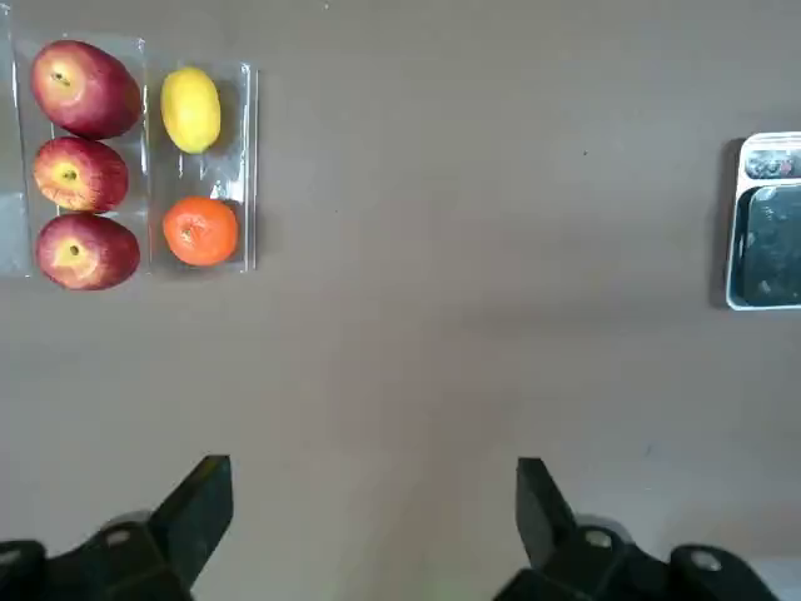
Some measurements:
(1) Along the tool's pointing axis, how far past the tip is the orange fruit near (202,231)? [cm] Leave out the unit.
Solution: 35.2
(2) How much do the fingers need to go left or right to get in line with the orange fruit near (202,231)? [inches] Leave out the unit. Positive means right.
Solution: -8.0
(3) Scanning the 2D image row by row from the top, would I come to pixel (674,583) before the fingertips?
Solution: no
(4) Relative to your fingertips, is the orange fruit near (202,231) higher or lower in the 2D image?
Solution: higher
